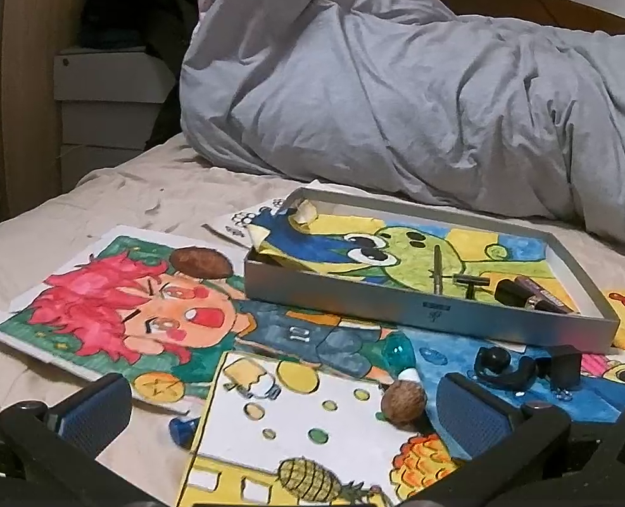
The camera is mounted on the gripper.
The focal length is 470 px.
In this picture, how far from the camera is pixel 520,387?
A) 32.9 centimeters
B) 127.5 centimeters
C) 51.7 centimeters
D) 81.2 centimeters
A
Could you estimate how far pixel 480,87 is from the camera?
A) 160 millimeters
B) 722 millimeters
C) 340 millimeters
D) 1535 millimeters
B
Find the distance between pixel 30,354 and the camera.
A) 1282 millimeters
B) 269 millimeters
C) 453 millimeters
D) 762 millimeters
B
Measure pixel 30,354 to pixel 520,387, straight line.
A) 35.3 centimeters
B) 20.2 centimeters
A
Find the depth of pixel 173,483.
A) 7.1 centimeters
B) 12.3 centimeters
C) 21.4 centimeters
C
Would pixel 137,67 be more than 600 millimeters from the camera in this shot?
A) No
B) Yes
B
